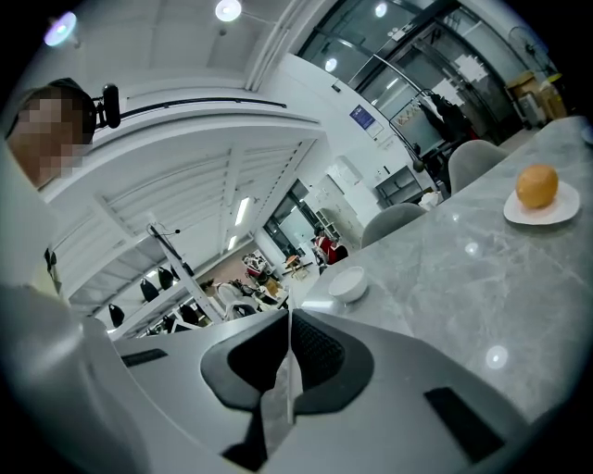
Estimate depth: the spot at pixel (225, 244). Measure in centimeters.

Roughly 427.9 cm from the viewpoint.

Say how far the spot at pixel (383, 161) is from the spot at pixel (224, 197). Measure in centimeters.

Close to 329.3 cm.

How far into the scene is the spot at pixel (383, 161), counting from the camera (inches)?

Depth: 86.1 in.

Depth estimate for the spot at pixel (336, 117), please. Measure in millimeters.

Roughly 2249 mm.

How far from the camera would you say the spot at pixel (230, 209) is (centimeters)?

The spot at pixel (230, 209) sits about 323.5 cm away.

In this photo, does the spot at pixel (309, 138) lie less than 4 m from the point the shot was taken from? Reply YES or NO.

YES

